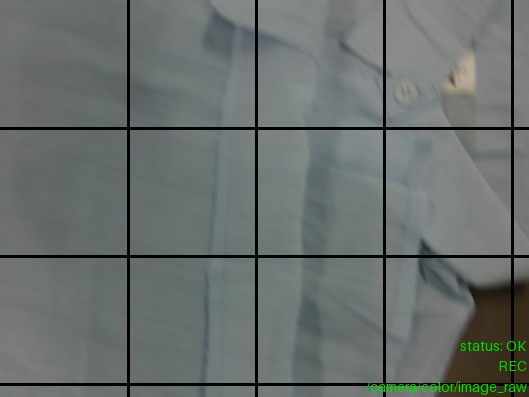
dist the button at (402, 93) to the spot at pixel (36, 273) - 21.5 centimetres
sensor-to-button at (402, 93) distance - 21.5 centimetres
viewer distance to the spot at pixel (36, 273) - 18.9 centimetres
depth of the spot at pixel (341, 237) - 20.1 centimetres
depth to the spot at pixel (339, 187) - 20.5 centimetres
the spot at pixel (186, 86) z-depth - 20.9 centimetres
